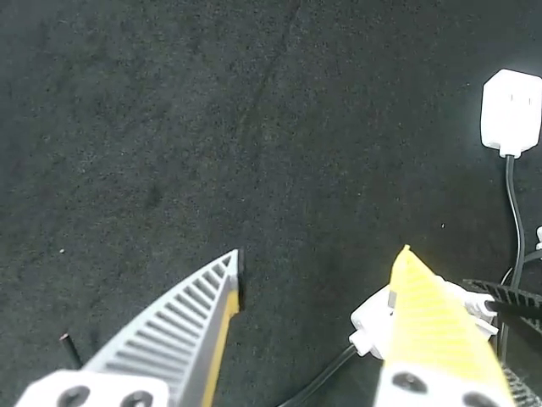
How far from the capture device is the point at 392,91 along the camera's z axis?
0.255 m

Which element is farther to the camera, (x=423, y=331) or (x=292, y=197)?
(x=292, y=197)

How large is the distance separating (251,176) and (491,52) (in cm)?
19.3

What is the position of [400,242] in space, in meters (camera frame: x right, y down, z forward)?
(0.083, 0.026, 0.231)

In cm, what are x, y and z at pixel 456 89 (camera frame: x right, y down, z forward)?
(13.1, -7.3, 26.0)

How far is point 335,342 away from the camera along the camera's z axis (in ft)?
0.700

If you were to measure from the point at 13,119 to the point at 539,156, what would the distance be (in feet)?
1.089

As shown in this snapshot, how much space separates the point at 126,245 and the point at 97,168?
49 millimetres

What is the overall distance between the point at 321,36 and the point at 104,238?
18.9cm

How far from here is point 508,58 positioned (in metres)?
0.269

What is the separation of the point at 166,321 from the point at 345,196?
162 mm

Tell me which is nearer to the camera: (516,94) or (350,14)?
(516,94)

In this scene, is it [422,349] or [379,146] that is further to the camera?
[379,146]

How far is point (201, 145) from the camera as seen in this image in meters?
0.236

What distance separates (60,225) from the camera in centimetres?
21.7

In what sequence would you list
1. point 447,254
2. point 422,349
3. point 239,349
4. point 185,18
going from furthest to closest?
point 185,18 > point 447,254 > point 239,349 > point 422,349

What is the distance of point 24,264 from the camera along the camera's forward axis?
21.0 centimetres

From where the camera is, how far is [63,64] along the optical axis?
0.791ft

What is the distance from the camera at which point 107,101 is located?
23.7 centimetres

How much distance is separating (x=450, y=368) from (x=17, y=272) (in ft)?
0.709

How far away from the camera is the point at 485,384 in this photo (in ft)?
0.232

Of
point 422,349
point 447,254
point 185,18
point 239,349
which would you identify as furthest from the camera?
point 185,18

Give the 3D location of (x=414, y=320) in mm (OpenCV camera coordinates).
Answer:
(35, 28, 89)
